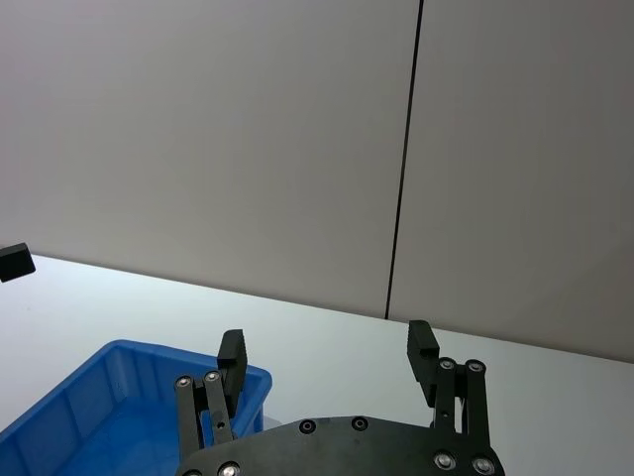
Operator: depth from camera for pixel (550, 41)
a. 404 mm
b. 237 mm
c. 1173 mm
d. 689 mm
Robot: a
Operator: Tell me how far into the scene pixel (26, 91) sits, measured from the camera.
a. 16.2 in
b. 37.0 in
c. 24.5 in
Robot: c
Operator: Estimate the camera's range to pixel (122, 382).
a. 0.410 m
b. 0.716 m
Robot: a
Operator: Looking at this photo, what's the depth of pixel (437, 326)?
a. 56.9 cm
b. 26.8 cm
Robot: a
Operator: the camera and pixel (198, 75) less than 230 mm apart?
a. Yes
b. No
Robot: b
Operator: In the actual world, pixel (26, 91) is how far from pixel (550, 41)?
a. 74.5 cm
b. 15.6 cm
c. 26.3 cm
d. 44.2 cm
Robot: a
